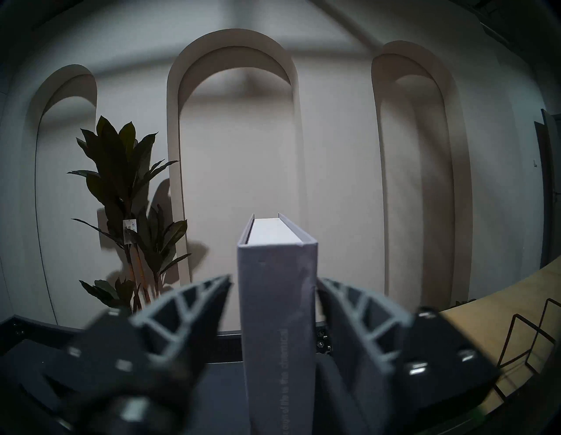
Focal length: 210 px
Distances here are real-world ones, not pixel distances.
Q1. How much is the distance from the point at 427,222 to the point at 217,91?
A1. 182.8cm

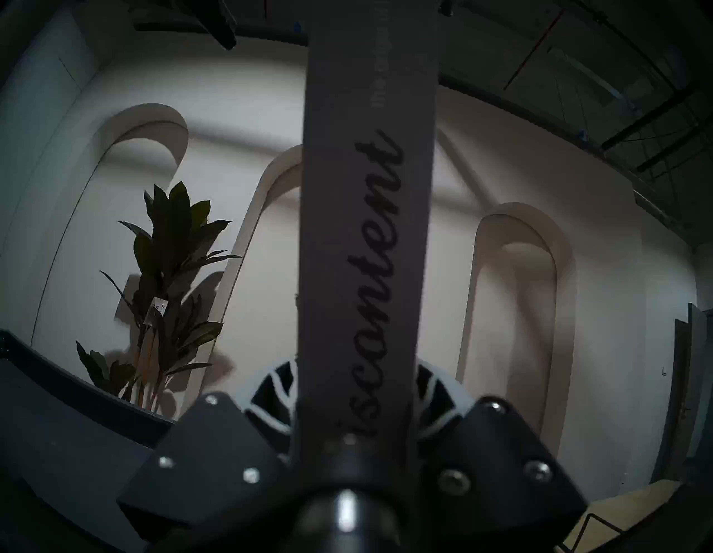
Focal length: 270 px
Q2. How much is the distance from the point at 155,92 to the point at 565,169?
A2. 303.6cm

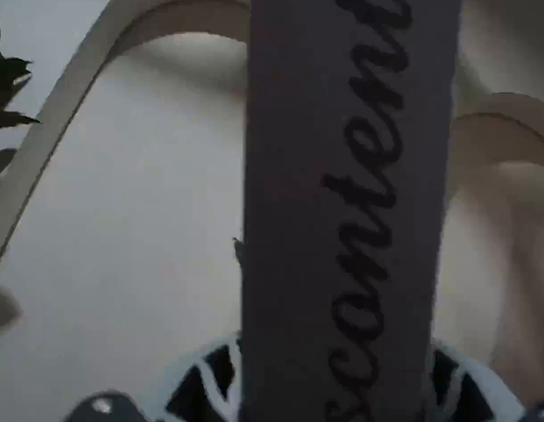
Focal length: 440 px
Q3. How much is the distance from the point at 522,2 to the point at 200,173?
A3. 161.5cm

